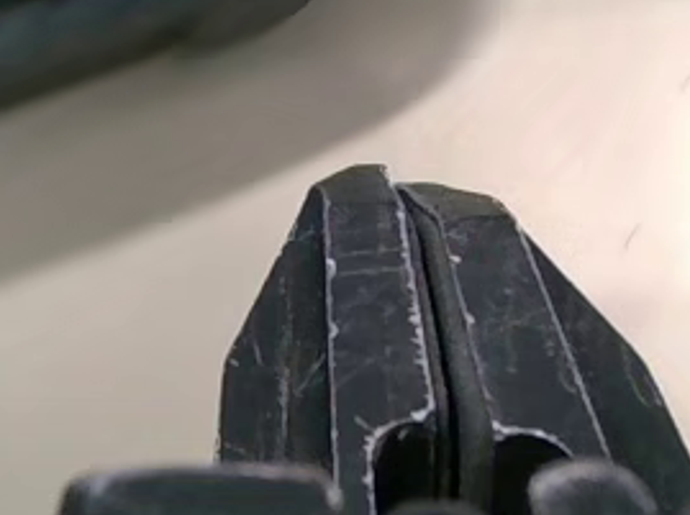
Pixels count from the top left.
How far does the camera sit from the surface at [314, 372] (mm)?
71 mm
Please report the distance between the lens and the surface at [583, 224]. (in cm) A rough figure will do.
12 cm
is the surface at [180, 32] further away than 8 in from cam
nope
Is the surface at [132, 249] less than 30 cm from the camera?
yep
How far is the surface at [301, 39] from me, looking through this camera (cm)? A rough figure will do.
13 cm
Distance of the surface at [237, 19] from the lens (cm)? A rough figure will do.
12 cm
